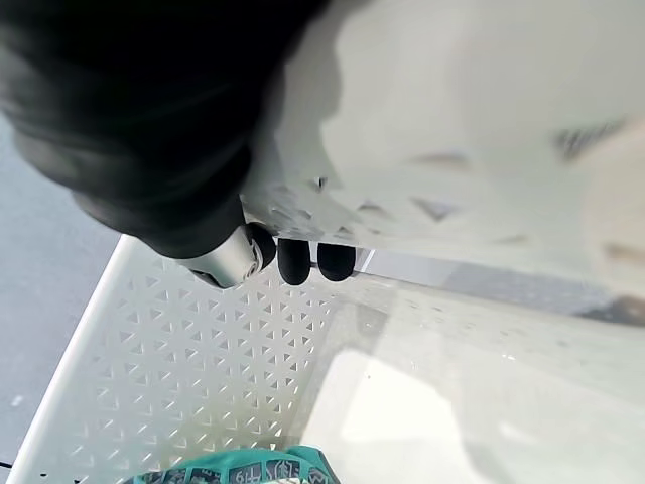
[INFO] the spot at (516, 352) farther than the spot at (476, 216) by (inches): 3.7
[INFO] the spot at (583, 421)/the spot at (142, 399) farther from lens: spot at (142, 399)
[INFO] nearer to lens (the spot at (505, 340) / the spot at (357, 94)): spot at (357, 94)
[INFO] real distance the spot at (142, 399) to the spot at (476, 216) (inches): 8.2
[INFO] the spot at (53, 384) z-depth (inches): 6.6
